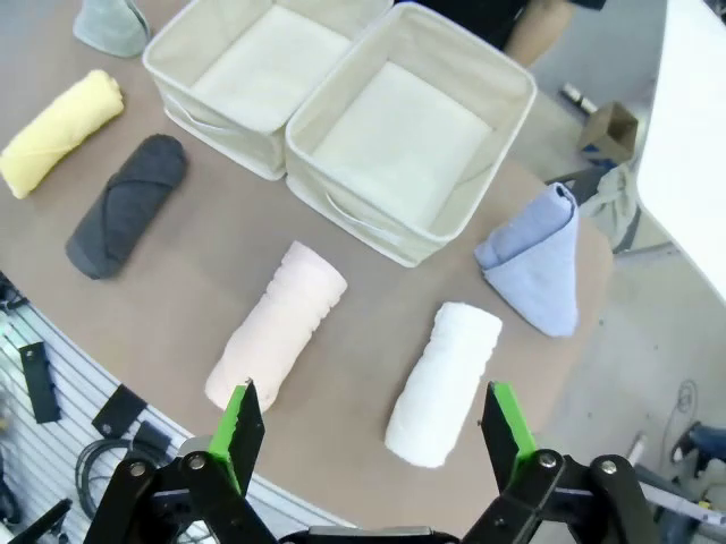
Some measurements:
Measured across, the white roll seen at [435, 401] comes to 8.4 centimeters.
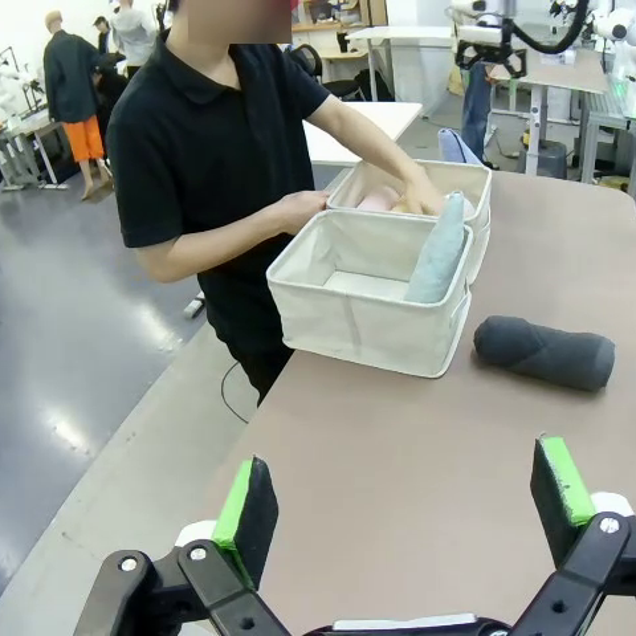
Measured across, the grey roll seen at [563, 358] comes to 7.5 centimeters.
